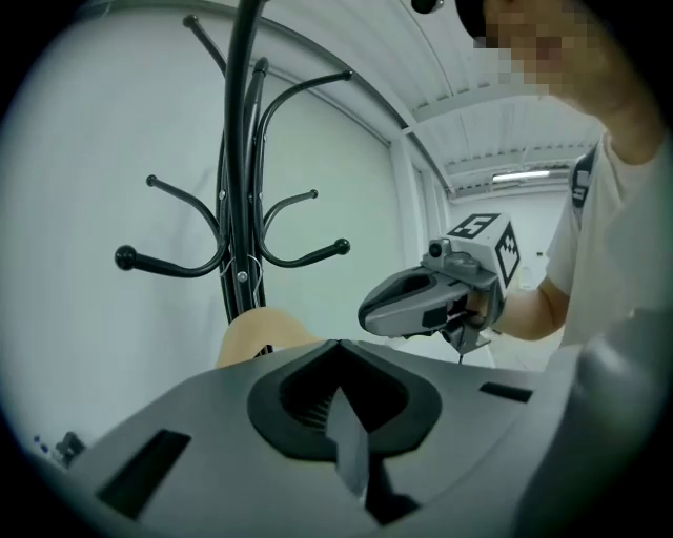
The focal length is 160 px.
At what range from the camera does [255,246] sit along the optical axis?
19.8cm

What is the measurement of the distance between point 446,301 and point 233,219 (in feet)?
0.792

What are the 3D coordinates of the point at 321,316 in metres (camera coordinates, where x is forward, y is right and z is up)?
(0.849, -0.082, -0.268)

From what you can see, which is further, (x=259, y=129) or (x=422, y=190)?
(x=422, y=190)

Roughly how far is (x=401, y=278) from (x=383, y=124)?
203.4 cm

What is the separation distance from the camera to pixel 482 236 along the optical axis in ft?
0.422

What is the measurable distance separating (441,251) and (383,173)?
5.534 ft

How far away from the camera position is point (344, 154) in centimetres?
106.9

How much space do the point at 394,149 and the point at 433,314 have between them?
223.0cm

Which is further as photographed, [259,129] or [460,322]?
[259,129]

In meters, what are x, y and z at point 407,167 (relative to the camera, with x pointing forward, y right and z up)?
(1.580, 0.833, 1.179)

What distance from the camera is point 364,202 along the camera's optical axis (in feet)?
3.953

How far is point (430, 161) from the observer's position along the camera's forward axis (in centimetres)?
235.4

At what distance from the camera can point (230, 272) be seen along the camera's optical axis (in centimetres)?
18.4

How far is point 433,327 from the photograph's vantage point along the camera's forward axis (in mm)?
123

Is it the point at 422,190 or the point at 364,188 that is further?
the point at 422,190

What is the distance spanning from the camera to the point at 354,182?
113.8 centimetres

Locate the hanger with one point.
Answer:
(258, 335)
